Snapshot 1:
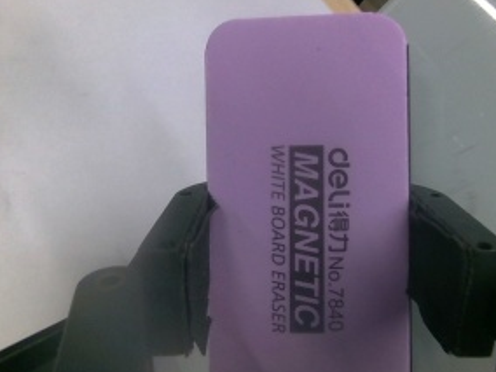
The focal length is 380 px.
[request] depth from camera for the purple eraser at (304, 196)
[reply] 0.081 meters
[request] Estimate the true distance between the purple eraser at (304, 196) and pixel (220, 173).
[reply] 0.019 meters
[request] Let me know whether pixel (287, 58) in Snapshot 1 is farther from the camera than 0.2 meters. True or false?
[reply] false
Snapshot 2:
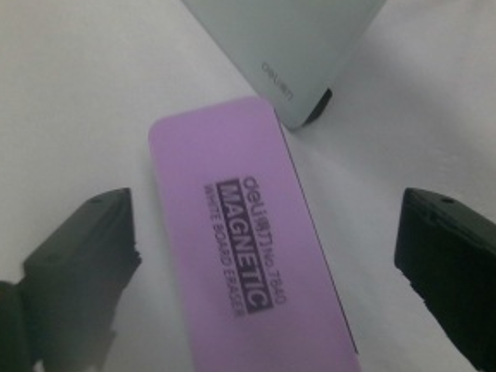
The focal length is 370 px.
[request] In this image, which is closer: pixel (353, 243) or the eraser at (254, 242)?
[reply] the eraser at (254, 242)
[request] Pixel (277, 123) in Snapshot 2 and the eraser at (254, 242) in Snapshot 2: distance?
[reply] 0.046 meters
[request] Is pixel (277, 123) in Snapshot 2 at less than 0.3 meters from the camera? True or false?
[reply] true
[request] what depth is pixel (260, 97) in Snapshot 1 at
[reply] 0.085 meters
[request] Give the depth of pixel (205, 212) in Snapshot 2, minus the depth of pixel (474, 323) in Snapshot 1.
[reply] 0.066 meters
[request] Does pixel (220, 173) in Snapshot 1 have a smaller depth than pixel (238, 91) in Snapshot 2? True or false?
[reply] true
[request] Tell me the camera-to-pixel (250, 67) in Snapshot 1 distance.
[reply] 0.086 meters
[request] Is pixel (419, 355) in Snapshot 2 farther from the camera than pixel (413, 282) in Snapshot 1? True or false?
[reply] true
